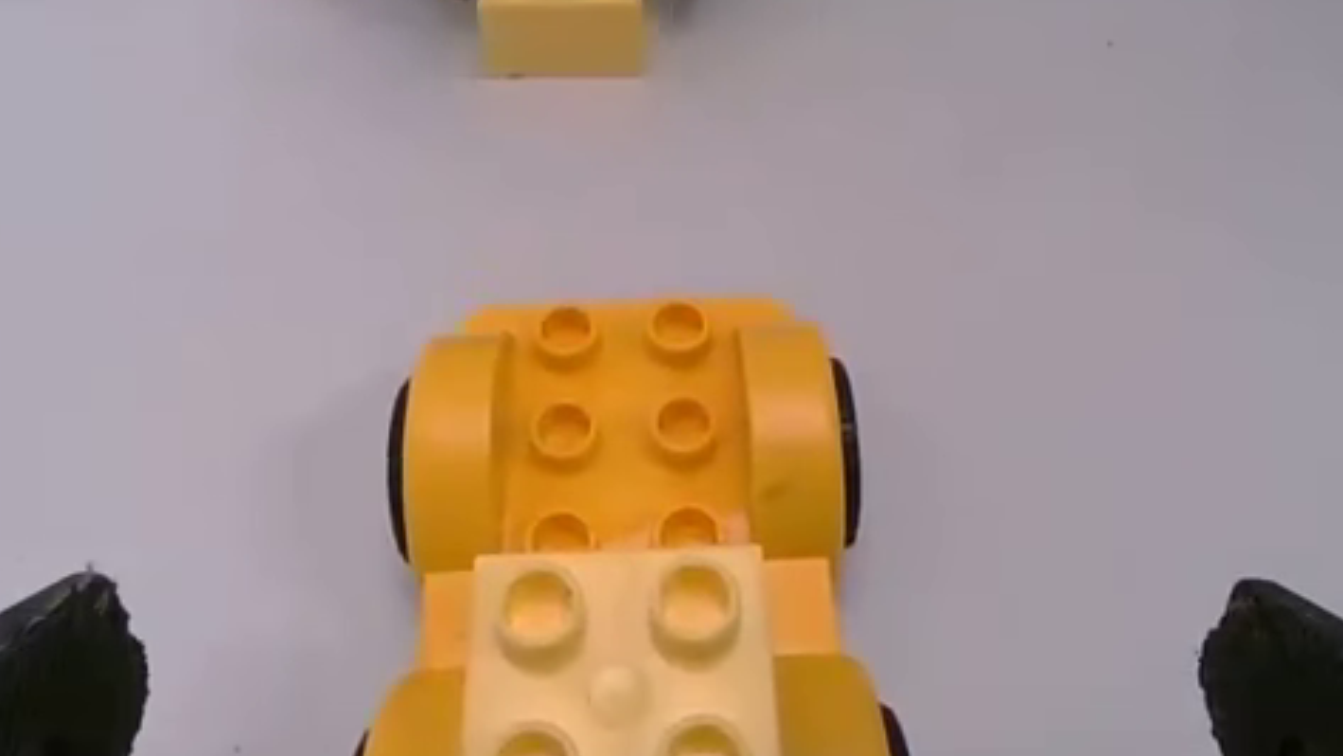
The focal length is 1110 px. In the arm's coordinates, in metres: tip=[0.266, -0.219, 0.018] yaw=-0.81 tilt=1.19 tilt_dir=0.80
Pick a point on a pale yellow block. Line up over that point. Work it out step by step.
Pale yellow block: at (614, 743)
Spot straight below the gripper: (683, 722)
Offset right in the picture ≈ -0.007 m
Offset up in the picture ≈ -0.002 m
Picture right, in the arm's axes = (cos(yaw), sin(yaw)) = (cos(-0.81), sin(-0.81)) = (0.689, -0.724)
Picture up, in the arm's axes = (-sin(yaw), cos(yaw)) = (0.724, 0.689)
Move = offset right × picture right + offset up × picture up = -0.007 × (0.689, -0.724) + (-0.002) × (0.724, 0.689) = (-0.006, 0.004) m
New position = tip + move = (0.266, -0.219) + (-0.006, 0.004) = (0.260, -0.215) m
Length of the move = √((-0.006)² + 0.004²) = 0.007 m
Lined up before moving (within 0.02 m)? 0.007 < 0.02, so yes
